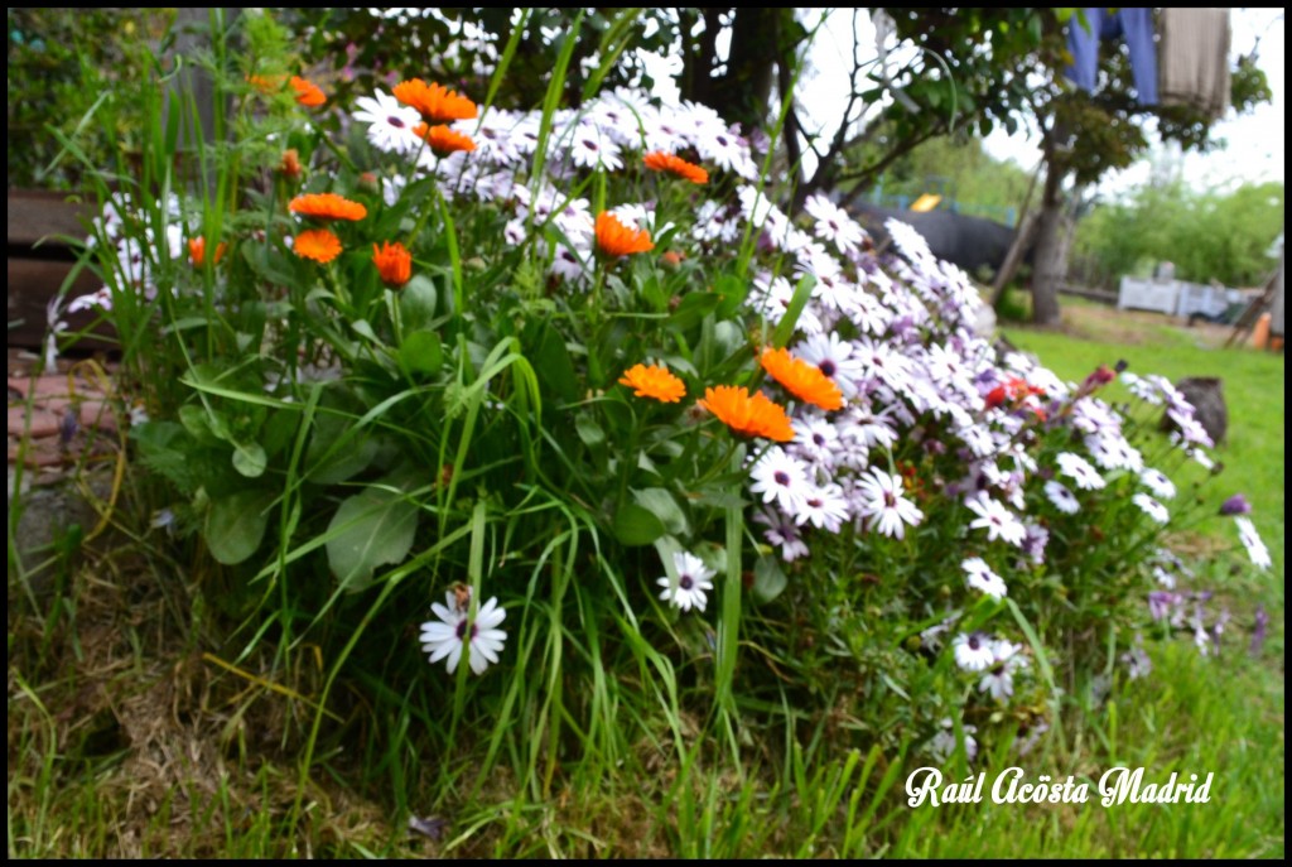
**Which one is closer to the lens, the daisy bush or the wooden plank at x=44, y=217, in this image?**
That's the daisy bush.

